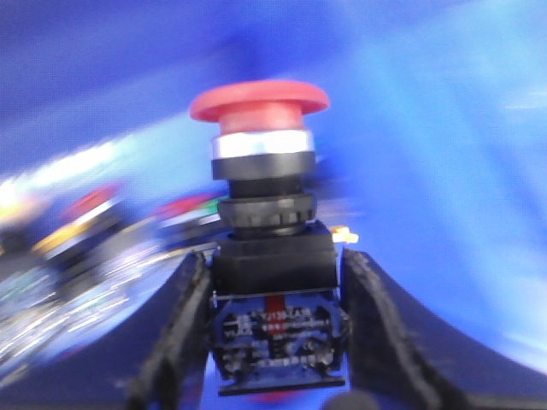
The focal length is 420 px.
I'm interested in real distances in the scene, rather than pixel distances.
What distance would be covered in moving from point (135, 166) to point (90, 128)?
51mm

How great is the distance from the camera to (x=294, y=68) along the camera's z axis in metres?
0.327

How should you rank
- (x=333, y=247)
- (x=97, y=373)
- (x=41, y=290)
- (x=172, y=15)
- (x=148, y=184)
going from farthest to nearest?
1. (x=148, y=184)
2. (x=172, y=15)
3. (x=41, y=290)
4. (x=333, y=247)
5. (x=97, y=373)

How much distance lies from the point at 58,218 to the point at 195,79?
0.169 meters

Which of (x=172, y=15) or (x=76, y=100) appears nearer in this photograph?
(x=172, y=15)

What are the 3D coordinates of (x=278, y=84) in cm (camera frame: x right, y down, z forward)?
(0.1, -2.5, 10.1)

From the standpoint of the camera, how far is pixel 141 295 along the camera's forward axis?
0.311m

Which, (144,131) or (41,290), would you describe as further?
(144,131)

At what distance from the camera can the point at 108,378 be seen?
2.31 inches

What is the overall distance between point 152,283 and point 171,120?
150mm

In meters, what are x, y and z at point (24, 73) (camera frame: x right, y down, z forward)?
(-0.179, -0.082, 0.306)

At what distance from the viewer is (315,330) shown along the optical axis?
2.91 inches

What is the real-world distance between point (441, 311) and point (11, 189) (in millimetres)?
341

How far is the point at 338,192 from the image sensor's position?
0.319 meters

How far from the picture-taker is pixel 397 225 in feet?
0.976

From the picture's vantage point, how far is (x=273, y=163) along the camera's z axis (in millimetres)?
102

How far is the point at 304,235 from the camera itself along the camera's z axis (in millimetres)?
106

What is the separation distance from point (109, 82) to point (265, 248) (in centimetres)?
31.3

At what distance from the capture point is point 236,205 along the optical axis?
107 millimetres

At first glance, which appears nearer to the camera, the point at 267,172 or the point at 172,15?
the point at 267,172

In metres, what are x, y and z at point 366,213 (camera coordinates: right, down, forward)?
(0.067, 0.019, 0.308)

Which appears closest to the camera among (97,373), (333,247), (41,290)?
(97,373)

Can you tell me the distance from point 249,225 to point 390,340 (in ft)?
0.146
